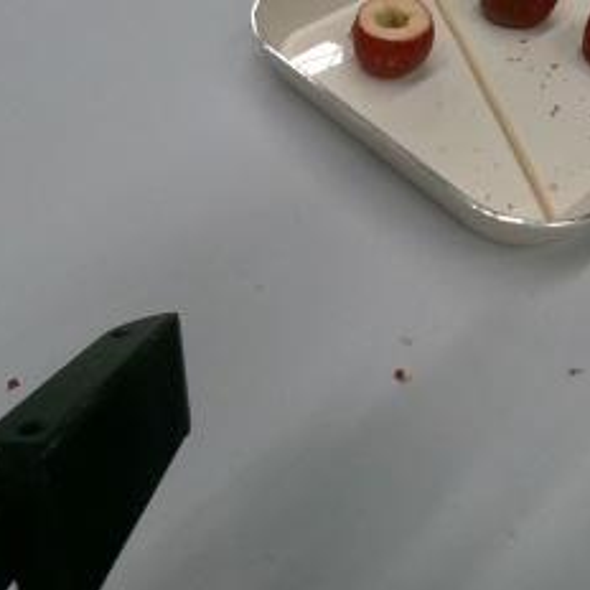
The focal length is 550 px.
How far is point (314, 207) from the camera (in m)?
0.177
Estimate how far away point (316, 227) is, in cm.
17.3
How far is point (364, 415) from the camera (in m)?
0.141
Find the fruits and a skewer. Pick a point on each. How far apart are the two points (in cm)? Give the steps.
Fruits: at (392, 34), depth ≈ 19.0 cm
Skewer: at (497, 108), depth ≈ 19.8 cm
Offset in the image plane ≈ 4.4 cm
Depth offset = 19.8 - 19.0 = 0.8 cm
Total distance = sqrt(offset in the image plane^2 + depth offset^2) = sqrt(4.4^2 + 0.8^2) = 4.5 cm
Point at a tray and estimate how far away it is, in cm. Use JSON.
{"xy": [497, 148], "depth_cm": 18.8}
